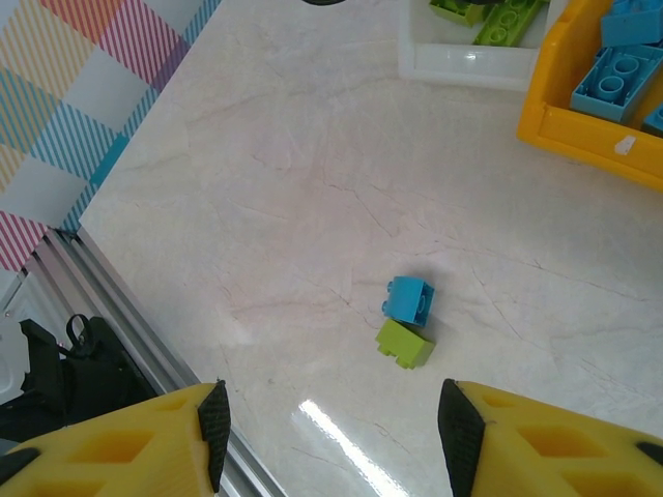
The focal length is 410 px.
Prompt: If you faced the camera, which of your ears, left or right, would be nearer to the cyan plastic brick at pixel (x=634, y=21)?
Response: Left.

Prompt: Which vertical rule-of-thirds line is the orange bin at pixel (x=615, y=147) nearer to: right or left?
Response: Right.

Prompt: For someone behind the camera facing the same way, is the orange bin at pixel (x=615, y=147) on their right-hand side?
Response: Yes.

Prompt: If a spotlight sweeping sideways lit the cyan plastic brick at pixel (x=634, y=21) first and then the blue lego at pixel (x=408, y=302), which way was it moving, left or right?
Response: Left.

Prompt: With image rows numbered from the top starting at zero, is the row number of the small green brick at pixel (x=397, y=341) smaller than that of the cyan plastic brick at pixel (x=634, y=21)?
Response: No.

